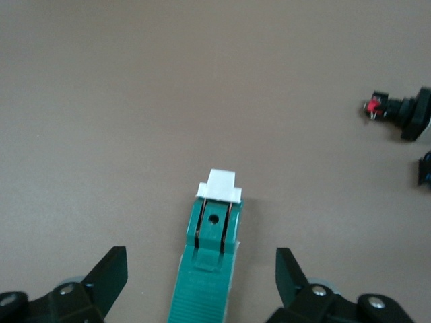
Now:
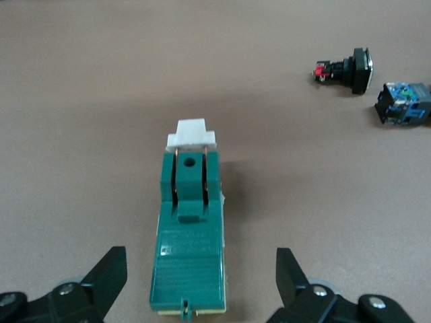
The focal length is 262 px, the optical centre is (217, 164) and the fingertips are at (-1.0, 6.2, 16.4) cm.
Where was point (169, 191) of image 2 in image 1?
[192, 239]
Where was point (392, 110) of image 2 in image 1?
out of view
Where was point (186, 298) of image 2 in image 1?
out of view
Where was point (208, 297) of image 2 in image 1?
out of view
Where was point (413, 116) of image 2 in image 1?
out of view
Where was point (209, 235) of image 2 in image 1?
[219, 286]
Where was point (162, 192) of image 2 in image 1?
[187, 239]
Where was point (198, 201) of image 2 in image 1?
[215, 251]
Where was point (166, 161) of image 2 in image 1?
[194, 212]
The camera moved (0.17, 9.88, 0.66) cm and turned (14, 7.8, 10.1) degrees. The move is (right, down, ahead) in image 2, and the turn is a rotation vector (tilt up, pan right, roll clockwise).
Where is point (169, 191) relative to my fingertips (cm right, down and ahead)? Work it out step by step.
Match in image 1: (192, 239)
Lens distortion: small
Without the rotation = (192, 239) rotated by (-14, -7.8, -10.1) degrees = (172, 325)
Parallax in y = 325 − 191 = 134 px
Pixels from centre = 325 − 164 = 161 px
Depth = (focal length × move down − pixels from centre × move ahead) / parallax = (262 × 9.88 − 161 × 0.66) / 134 = (2588.56 − 106.26) / 134 = 2482.3 / 134 = 18.5 cm
Right of the camera = (x − centre x) × depth / focal length = (169 − 217) × 18.5 / 262 = -3.4 cm
Down from the camera = (y − centre y) × depth / focal length = (191 − 164) × 18.5 / 262 = 1.9 cm
From the fingertips = (right, down, depth) − fingertips = (-3.4, 1.9, 18.5) − (-1.0, 6.2, 16.4) = (-2.4, -4.3, 2.1) cm
Between the fingers? no
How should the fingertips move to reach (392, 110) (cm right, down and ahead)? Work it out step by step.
Match in image 1: out of view, so can't triangulate
Depth by eye ≈ 26.6 cm
Right of the camera ≈ 18.0 cm
Down from the camera ≈ -5.5 cm
From the fingertips = (right, down, depth) − fingertips = (18.0, -5.5, 26.6) − (-1.0, 6.2, 16.4) = (19.0, -11.7, 10.2) cm
Between the fingers? no
